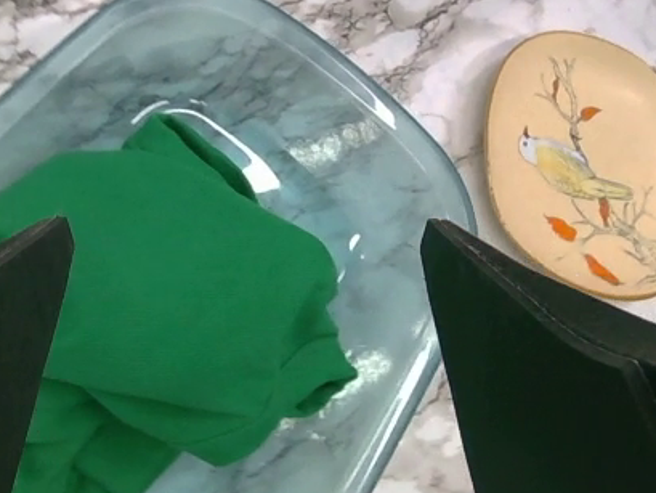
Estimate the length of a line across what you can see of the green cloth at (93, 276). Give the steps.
Physical size ≈ 15.2 cm
Edges: (27, 174), (213, 462)
Size in pixels = √((213 − 27)² + (462 − 174)²) = 343 px
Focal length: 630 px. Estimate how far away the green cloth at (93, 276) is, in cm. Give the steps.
Distance = focal length × physical size ÷ size in pixels = 630 × 15.2 ÷ 343 = 27.9 cm
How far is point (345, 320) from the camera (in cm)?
39.3
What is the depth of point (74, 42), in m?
0.31
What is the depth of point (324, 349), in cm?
31.9
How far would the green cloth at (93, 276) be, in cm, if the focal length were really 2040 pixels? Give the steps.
Distance = focal length × physical size ÷ size in pixels = 2040 × 15.2 ÷ 343 = 90.4 cm
